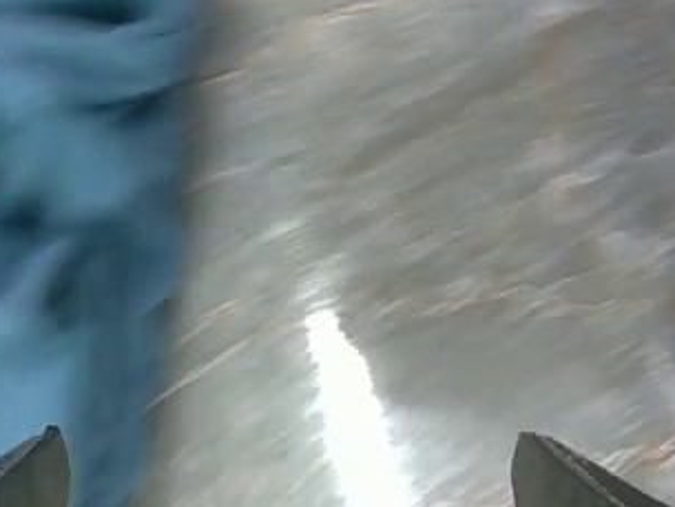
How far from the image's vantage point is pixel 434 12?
0.20 metres

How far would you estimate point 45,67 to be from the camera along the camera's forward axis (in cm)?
20.4

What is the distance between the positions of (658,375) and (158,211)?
0.12 metres

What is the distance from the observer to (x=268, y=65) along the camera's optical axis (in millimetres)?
214

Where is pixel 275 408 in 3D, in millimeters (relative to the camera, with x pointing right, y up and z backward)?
(-16, -40, -220)

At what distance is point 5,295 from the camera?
207 millimetres

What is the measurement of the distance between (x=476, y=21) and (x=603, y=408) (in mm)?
90

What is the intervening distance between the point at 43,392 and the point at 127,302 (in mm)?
32

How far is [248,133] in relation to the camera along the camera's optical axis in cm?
21.7

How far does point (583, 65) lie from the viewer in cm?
19.0

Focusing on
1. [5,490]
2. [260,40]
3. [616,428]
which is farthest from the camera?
[260,40]

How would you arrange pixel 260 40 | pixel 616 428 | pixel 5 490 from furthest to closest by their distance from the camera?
pixel 260 40 → pixel 616 428 → pixel 5 490

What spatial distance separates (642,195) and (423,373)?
0.06m

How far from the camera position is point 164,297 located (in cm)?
22.3

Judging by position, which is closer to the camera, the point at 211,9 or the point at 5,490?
the point at 5,490

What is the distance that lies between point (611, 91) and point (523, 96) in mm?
18

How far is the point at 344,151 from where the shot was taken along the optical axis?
209mm

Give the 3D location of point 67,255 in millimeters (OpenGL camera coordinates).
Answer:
(-66, -1, -210)

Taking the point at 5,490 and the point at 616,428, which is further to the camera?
the point at 616,428

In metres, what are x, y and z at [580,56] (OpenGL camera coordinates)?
(0.052, 0.041, -0.191)

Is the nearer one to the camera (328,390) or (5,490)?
(5,490)

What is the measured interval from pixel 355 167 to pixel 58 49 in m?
0.07

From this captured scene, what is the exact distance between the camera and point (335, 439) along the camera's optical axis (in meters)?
0.21
